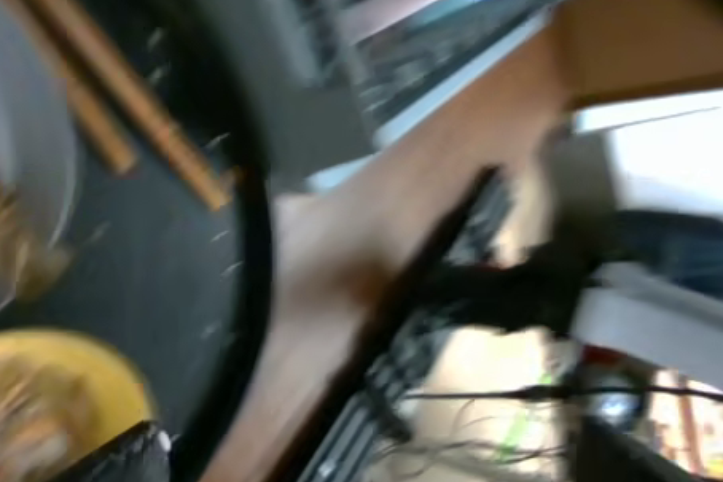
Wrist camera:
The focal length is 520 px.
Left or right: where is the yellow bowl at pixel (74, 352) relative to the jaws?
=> left
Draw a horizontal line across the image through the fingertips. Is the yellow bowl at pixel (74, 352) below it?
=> no
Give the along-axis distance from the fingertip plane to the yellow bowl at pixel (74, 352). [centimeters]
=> 13.3
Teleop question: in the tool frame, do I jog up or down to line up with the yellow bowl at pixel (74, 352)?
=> down
